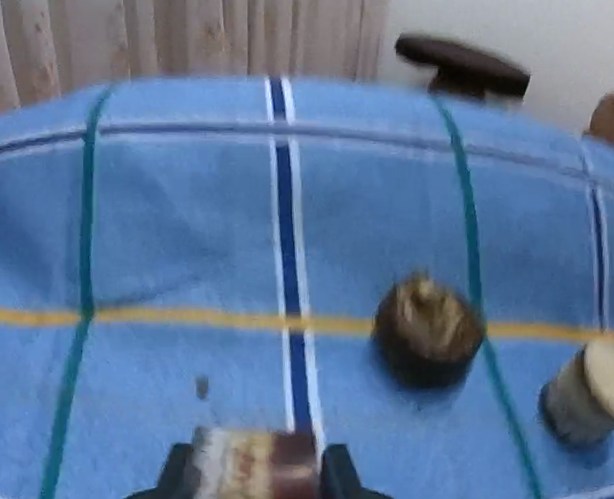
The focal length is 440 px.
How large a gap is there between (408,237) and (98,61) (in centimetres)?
95.6

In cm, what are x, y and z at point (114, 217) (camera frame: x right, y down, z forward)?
(-7.4, -1.5, 15.9)

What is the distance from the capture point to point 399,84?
234.5cm

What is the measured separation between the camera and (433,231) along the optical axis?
17.5 cm

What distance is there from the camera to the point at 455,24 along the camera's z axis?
2031 mm

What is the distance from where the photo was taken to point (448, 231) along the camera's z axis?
0.576 feet

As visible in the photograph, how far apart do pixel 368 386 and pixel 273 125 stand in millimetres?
108

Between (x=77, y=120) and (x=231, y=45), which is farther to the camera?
(x=231, y=45)

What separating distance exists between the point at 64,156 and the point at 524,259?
0.201 m

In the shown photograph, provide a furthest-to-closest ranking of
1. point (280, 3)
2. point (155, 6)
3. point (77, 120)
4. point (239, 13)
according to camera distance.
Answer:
point (280, 3) > point (239, 13) > point (155, 6) > point (77, 120)

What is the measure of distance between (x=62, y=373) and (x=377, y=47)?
7.936 ft

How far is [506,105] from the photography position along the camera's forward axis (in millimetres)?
2160

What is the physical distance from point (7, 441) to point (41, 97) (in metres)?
0.884

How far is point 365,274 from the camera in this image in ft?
0.555

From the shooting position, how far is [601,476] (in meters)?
0.122

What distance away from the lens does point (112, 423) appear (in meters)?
0.119

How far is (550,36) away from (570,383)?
7.845 feet

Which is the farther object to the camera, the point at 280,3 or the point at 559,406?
the point at 280,3

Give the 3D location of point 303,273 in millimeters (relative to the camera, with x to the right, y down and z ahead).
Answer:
(-1, 9, 166)

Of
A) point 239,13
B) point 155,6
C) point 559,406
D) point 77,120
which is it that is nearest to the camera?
point 559,406

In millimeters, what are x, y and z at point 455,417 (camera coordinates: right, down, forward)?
(53, 55, 138)

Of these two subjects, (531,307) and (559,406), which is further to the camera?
(531,307)

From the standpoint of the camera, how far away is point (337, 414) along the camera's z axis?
0.439 feet
